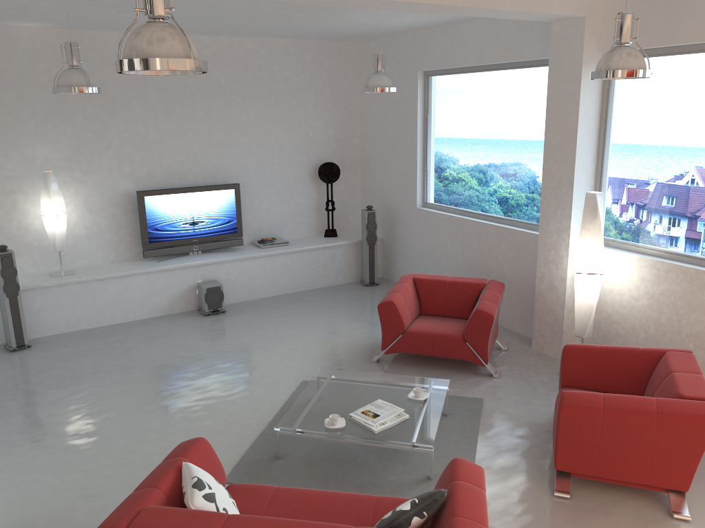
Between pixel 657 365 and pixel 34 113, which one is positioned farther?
pixel 34 113

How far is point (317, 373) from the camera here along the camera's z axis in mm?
5350

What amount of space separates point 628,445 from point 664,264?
80.8 inches

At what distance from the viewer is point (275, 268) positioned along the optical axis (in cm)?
852

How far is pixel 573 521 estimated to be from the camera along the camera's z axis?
3838 millimetres

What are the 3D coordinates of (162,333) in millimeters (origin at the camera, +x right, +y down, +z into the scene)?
(-2238, 825, 7205)

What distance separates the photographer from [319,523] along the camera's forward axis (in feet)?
9.03

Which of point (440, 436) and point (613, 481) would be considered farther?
point (440, 436)

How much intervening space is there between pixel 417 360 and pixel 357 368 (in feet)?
2.13

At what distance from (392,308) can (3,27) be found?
212 inches

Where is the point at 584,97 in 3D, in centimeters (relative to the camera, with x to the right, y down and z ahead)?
(215, -154, 564)

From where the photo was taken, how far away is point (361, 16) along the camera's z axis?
6.55m

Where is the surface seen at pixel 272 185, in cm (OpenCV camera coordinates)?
(-116, -115, 888)

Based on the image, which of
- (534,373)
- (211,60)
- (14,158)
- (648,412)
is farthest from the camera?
(211,60)

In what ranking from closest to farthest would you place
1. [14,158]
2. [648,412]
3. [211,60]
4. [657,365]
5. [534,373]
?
[648,412]
[657,365]
[534,373]
[14,158]
[211,60]

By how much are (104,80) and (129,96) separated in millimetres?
338

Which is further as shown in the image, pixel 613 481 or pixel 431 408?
pixel 431 408

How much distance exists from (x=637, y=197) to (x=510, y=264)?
1.71 metres

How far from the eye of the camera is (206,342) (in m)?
6.90

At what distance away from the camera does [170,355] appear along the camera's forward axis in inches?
258

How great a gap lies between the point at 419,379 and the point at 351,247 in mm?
4114

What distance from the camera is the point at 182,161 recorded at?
8165 mm

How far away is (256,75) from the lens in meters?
8.43
